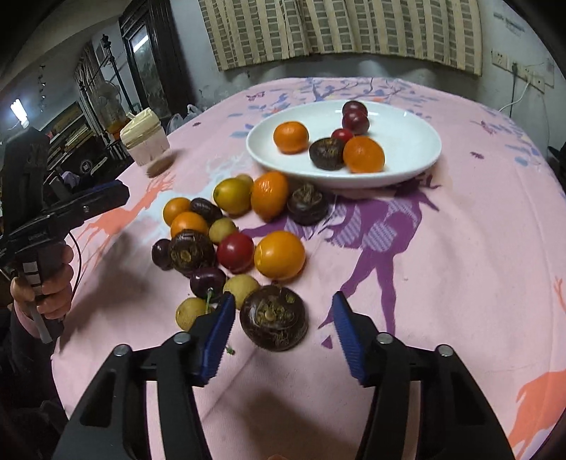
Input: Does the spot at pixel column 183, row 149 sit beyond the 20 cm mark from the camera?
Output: Yes.
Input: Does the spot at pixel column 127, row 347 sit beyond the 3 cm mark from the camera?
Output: Yes.
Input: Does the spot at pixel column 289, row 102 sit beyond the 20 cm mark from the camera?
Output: Yes.
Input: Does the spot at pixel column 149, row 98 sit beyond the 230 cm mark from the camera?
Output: No.
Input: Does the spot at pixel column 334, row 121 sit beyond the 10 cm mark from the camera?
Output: Yes.
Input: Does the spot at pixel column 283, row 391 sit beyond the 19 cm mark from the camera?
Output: No.
